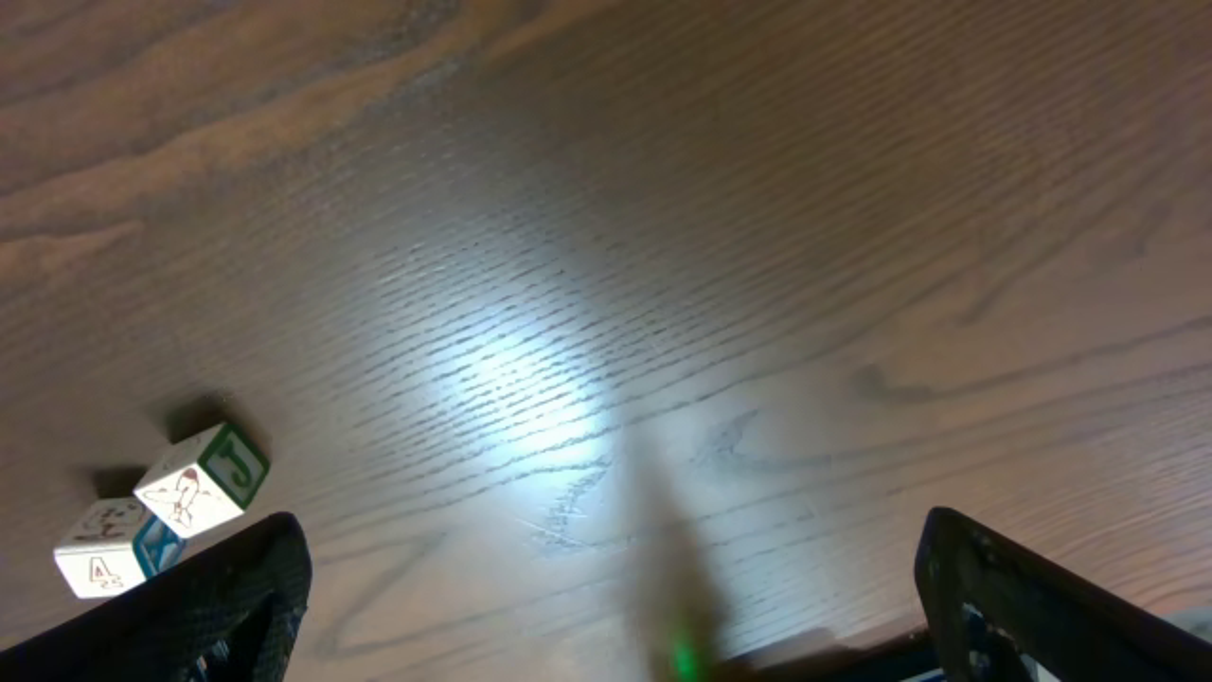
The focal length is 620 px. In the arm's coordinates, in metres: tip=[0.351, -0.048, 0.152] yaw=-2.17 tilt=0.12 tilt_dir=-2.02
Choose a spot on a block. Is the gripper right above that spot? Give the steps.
Block: at (199, 485)
Going straight down, the gripper lands at: (555, 262)
Offset right in the image ≈ -0.144 m
Offset up in the image ≈ -0.079 m
Image right, in the arm's axes = (cos(yaw), sin(yaw)) = (cos(-2.17), sin(-2.17)) = (-0.564, -0.826)
Image up, in the arm's axes = (-sin(yaw), cos(yaw)) = (0.826, -0.564)
Move = offset right · image right + offset up · image up = -0.144 · (-0.564, -0.826) + (-0.079) · (0.826, -0.564) = (0.016, 0.163) m
Goal = tip + move = (0.351, -0.048) + (0.016, 0.163) = (0.367, 0.115) m
Distance to move = √(0.016² + 0.163²) = 0.164 m
Lined up (within 0.02 m)? 0.164 ≥ 0.02, so no
